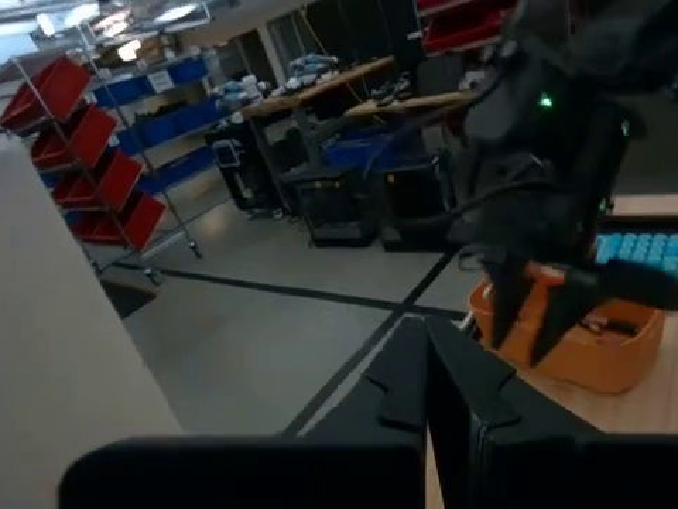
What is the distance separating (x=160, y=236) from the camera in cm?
418.5

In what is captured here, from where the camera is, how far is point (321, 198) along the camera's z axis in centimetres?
307.7

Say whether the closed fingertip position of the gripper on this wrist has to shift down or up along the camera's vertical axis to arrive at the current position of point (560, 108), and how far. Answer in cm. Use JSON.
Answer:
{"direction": "up", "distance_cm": 12.0}

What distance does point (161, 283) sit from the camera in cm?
369.9

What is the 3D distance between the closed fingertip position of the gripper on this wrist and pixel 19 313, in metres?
0.097

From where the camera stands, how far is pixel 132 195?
11.838 feet

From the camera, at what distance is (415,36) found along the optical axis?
3591 millimetres

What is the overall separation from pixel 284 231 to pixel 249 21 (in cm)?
248.2

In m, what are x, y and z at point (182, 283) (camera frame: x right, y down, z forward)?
(-1.172, 0.220, 3.555)

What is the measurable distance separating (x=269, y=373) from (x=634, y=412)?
188.6 cm

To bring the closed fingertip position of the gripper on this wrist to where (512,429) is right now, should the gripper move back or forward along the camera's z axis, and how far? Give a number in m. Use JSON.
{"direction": "back", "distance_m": 0.052}

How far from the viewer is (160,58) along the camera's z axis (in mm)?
5047

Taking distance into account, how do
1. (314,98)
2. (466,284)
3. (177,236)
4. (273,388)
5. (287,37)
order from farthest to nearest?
(287,37) → (177,236) → (314,98) → (466,284) → (273,388)

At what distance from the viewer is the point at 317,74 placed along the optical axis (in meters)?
3.705

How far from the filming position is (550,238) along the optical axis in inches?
12.67

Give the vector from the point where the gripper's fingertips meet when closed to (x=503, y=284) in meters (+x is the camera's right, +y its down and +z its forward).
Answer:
(0.118, 0.005, 0.261)

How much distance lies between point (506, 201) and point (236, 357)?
7.325 ft

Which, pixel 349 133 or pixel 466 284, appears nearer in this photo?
pixel 466 284

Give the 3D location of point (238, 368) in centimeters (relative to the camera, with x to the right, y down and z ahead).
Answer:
(-49.3, 56.2, 229.4)

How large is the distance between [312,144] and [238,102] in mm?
741

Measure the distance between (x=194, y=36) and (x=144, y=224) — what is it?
2679mm

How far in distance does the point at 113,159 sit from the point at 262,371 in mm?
2172

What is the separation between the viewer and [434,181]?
2.450 meters

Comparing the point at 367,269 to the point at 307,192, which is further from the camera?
the point at 307,192

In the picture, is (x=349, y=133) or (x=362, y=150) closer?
(x=362, y=150)

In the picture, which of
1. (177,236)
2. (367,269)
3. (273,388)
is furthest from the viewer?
(177,236)

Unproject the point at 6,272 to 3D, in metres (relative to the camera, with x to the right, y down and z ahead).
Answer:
(-0.080, 0.004, 0.116)
